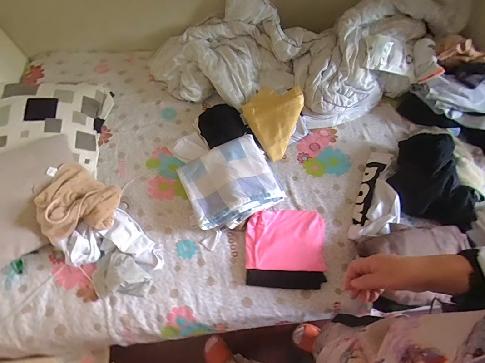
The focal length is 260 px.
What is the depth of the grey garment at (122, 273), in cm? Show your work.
Edge pixels: (92, 280), (152, 280)
Physical size ≈ 18.3 cm
Apparent size = 152 - 92 = 60 px
Depth = focal length * physical size / apparent size = 260 * 18.3 / 60 = 79.3 cm
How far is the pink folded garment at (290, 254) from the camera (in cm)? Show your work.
Edge pixels: (245, 249), (323, 249)
Physical size ≈ 25.1 cm
Apparent size = 323 - 245 = 78 px
Depth = focal length * physical size / apparent size = 260 * 25.1 / 78 = 83.7 cm
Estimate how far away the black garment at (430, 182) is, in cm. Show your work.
Edge pixels: (443, 133), (443, 225)
Physical size ≈ 31.6 cm
Apparent size = 225 - 133 = 92 px
Depth = focal length * physical size / apparent size = 260 * 31.6 / 92 = 89.3 cm
